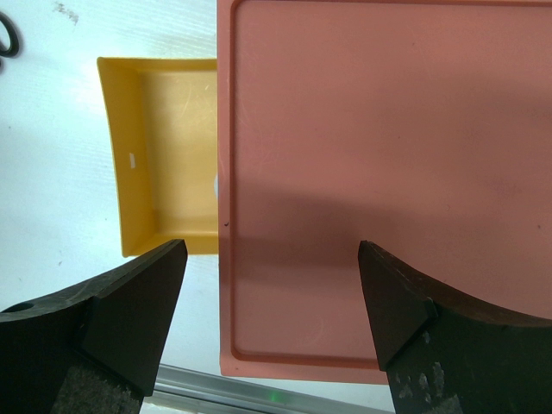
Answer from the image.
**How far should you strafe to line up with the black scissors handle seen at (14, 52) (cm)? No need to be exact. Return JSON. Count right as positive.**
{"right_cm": -27}

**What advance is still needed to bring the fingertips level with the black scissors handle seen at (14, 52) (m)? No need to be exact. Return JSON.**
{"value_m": 0.26}

